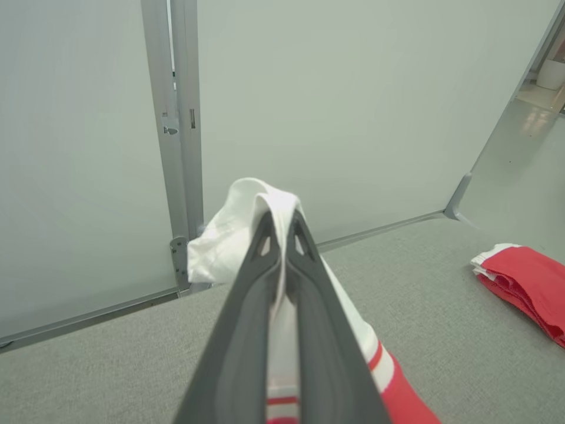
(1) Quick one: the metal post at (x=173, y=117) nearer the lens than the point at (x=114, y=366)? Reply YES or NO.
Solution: NO
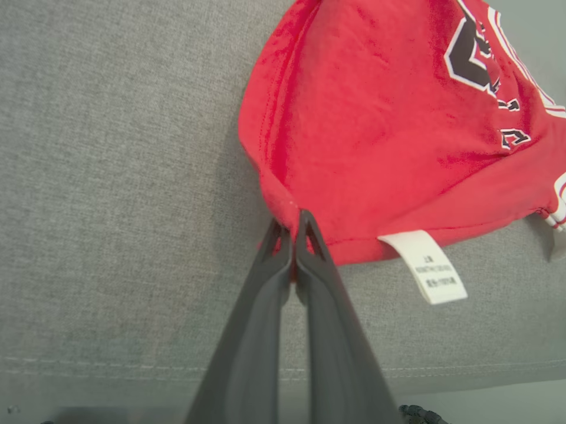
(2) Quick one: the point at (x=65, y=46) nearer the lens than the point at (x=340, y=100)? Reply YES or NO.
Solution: YES
